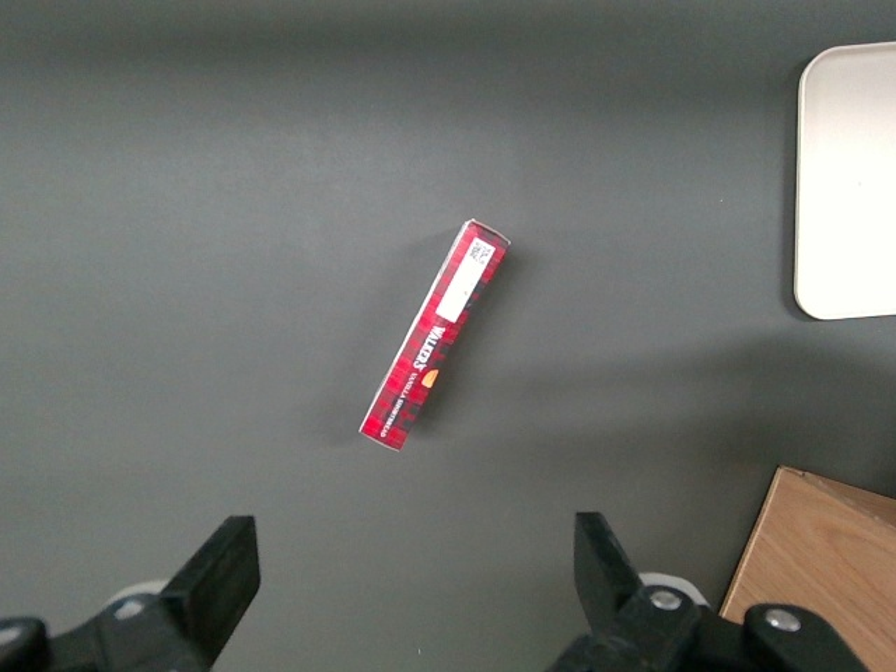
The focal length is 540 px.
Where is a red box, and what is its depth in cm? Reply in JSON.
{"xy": [473, 258], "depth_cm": 45.8}
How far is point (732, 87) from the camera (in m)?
0.523
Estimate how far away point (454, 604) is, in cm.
60.1
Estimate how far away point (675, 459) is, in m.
0.579
